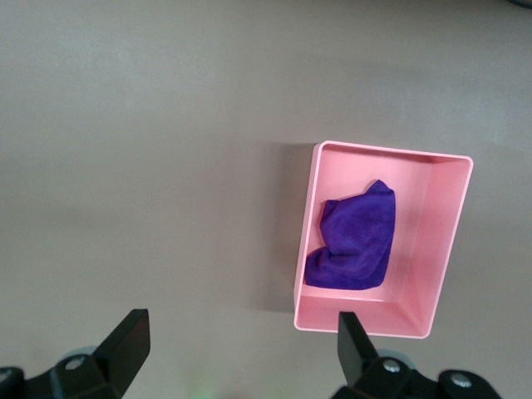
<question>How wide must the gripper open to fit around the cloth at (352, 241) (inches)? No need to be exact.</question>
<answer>5</answer>
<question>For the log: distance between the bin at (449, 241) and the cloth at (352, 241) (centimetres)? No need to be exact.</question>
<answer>16</answer>
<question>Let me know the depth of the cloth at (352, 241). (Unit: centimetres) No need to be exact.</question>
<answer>59</answer>
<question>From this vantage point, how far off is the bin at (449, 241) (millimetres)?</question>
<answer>523</answer>
